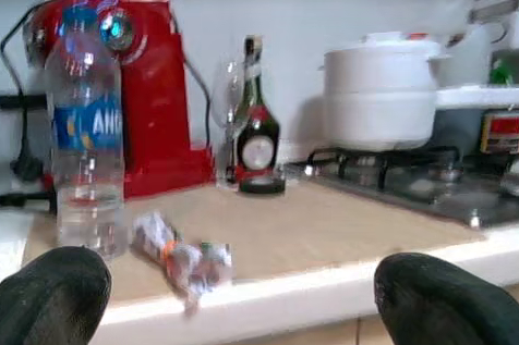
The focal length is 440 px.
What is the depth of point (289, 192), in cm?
64.1
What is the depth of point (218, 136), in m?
0.773
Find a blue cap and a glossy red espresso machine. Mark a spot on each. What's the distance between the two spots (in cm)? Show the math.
Blue cap: pixel (76, 14), depth ≈ 54.5 cm
Glossy red espresso machine: pixel (140, 31), depth ≈ 58.7 cm
Difference across the image ≈ 7.3 cm
Depth difference = 58.7 − 54.5 = 4.2 cm
Total distance = √(difference across the image² + depth difference²) = √(7.3² + 4.2²) = 8.4 cm
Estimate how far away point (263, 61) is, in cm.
84.6
